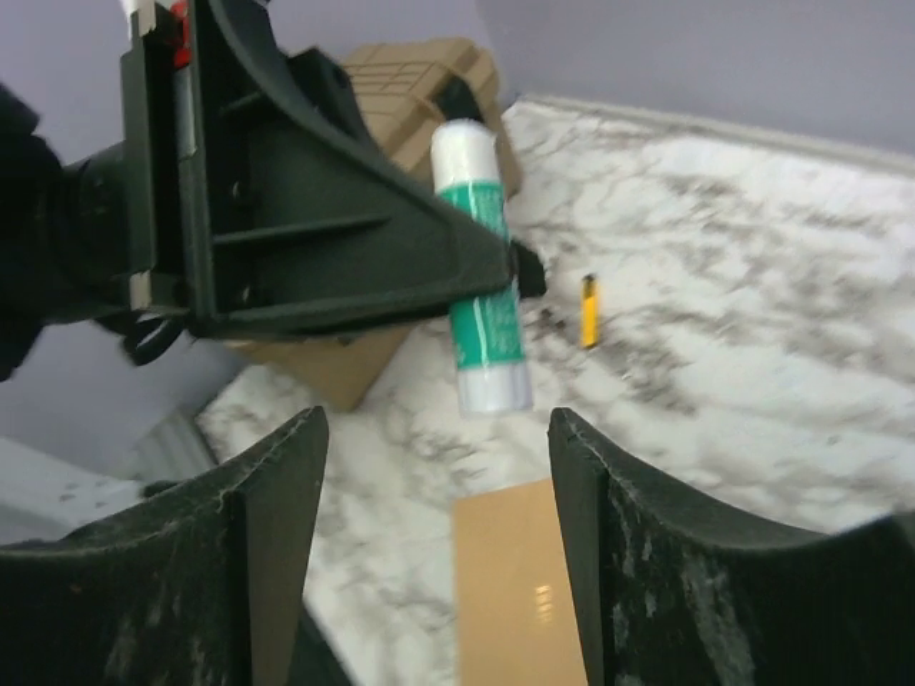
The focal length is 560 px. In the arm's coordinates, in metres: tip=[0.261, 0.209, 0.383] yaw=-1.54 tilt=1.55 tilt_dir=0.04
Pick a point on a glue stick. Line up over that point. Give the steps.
Glue stick: at (493, 378)
Going straight down, the gripper lands at: (644, 660)
Error right in the image ≈ 0.018 m (measured parallel to the ground, though from here the point appears left of the landing spot)
Error up in the image ≈ 0.004 m
Image right, in the arm's axes = (cos(yaw), sin(yaw)) = (cos(-1.54), sin(-1.54)) = (0.031, -1.000)
Image up, in the arm's axes = (-sin(yaw), cos(yaw)) = (1.000, 0.031)
Move = error right * image right + error up * image up = 0.018 * (0.031, -1.000) + 0.004 * (1.000, 0.031) = (0.005, -0.018) m
New position = tip + move = (0.261, 0.209) + (0.005, -0.018) = (0.266, 0.191) m
Distance to move = sqrt(0.005^2 + (-0.018)^2) = 0.019 m
Already lined up (within 0.02 m)? 0.019 < 0.02, so yes
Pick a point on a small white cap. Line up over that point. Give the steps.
Small white cap: at (462, 150)
Going straight down, the gripper lands at: (644, 660)
Error right in the image ≈ 0.025 m (measured parallel to the ground, though from here the point appears left of the landing spot)
Error up in the image ≈ 0.052 m
Image right, in the arm's axes = (cos(yaw), sin(yaw)) = (cos(-1.54), sin(-1.54)) = (0.031, -1.000)
Image up, in the arm's axes = (-sin(yaw), cos(yaw)) = (1.000, 0.031)
Move = error right * image right + error up * image up = 0.025 * (0.031, -1.000) + 0.052 * (1.000, 0.031) = (0.053, -0.023) m
New position = tip + move = (0.261, 0.209) + (0.053, -0.023) = (0.314, 0.186) m
Distance to move = sqrt(0.053^2 + (-0.023)^2) = 0.058 m
Already lined up (within 0.02 m)? 0.058 >= 0.02, so no
